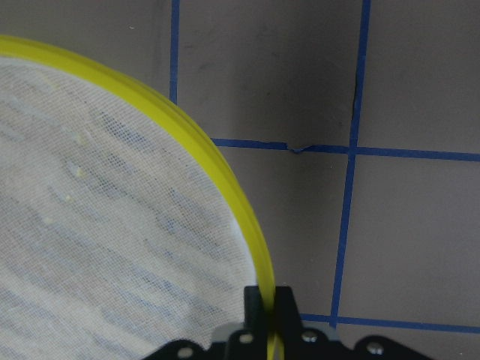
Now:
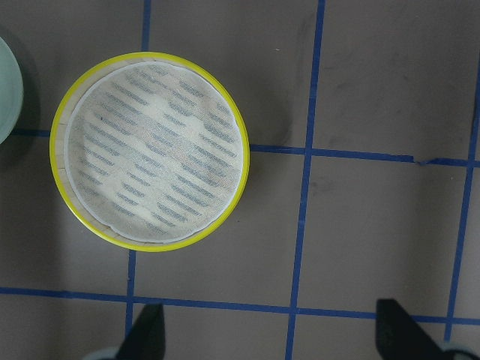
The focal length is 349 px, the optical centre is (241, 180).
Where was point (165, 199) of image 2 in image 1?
out of view
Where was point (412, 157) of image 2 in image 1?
[285, 145]
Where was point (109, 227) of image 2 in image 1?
out of view
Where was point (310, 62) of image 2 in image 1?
[168, 41]
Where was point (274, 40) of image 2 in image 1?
[128, 18]
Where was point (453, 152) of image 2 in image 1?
[332, 138]
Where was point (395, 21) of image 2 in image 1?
out of view
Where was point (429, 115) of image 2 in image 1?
[303, 96]
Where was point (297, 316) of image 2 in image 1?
hidden
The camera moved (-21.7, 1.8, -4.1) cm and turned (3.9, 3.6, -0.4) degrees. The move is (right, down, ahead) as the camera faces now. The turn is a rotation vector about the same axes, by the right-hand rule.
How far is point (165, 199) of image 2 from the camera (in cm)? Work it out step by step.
Match in image 1: out of view, so can't triangulate
Estimated depth ≈ 41.9 cm
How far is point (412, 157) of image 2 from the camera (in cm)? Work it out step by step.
Match in image 1: (285, 145)
Lens distortion: small
With the camera's turn undone = (285, 145) rotated by (-3.9, -3.6, 0.4) degrees = (263, 169)
Disparity in x = 263 − 412 = -149 px
Pixels from centre = 263 − 241 = 22 px
Depth = (focal length × move right − pixels from centre × move ahead) ÷ disparity = (349 × (-21.7) − 22 × (-4.1)) ÷ (-149) = (-7573.3 − (-90.2)) ÷ (-149) = -7483.1 ÷ (-149) = 50.2 cm
